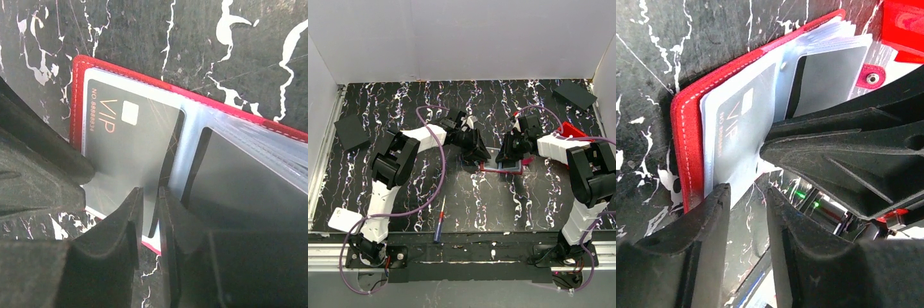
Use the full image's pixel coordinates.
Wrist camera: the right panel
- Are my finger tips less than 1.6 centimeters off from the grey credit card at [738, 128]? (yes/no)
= no
